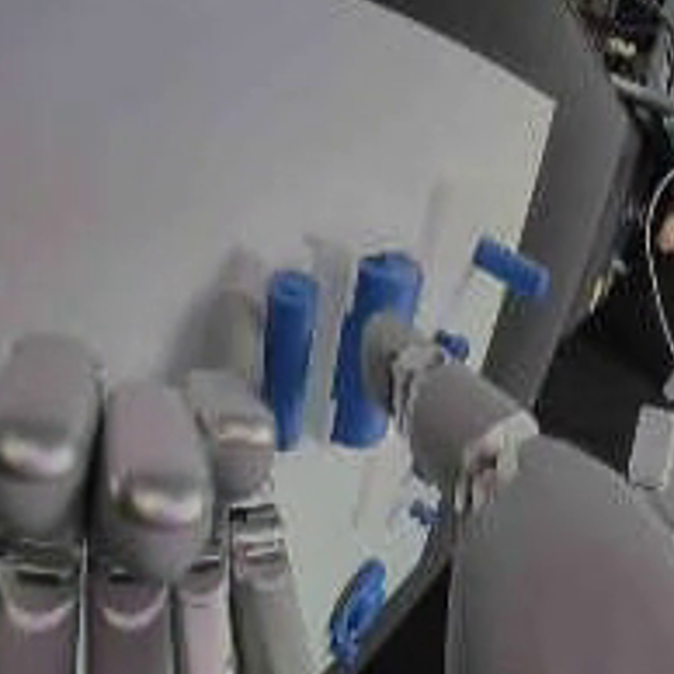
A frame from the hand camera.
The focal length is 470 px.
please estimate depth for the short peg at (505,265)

Approximately 23.9 centimeters.

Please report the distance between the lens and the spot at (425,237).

Approximately 20.7 centimeters.

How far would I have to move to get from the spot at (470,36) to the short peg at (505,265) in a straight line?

Approximately 9.6 centimeters.

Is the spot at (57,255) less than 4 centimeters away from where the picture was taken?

No.

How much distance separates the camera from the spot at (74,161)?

Approximately 8.6 centimeters.

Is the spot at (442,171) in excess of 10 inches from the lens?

No.

